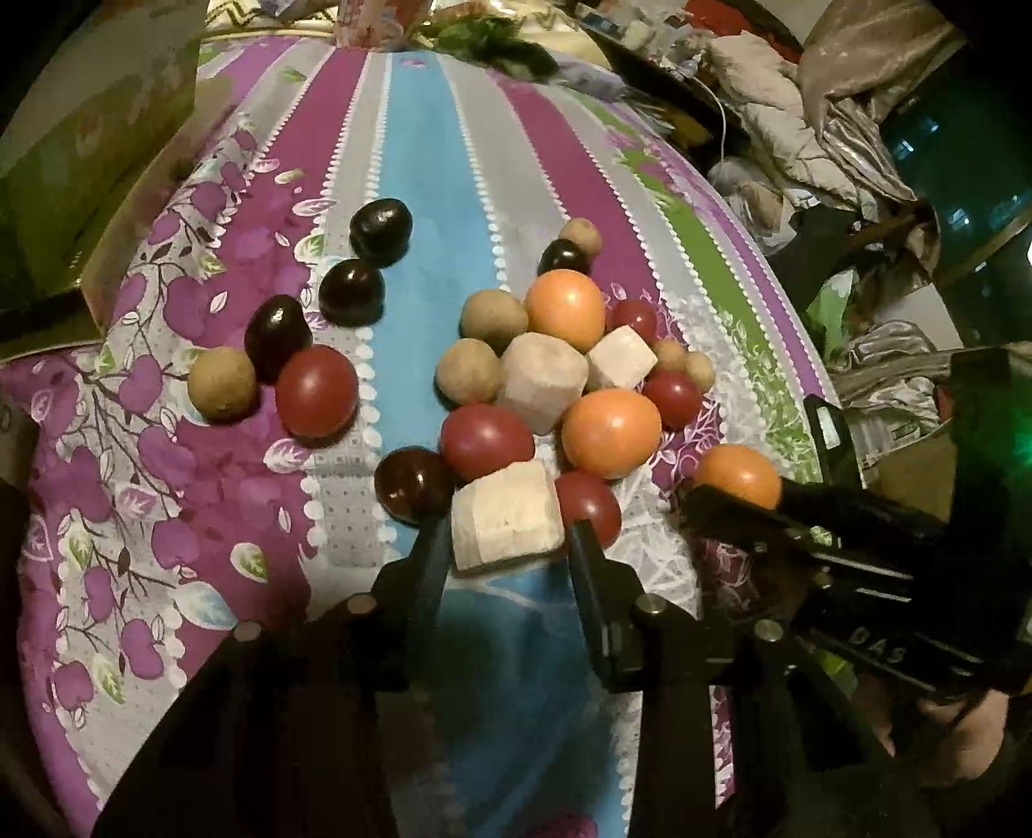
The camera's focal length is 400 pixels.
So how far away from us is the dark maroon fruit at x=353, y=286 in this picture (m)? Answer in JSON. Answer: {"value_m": 0.127}
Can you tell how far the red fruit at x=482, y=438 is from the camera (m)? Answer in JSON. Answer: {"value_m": 0.119}
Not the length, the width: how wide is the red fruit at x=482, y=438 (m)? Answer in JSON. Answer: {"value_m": 0.027}
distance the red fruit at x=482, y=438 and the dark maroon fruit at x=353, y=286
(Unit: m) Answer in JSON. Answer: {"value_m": 0.073}
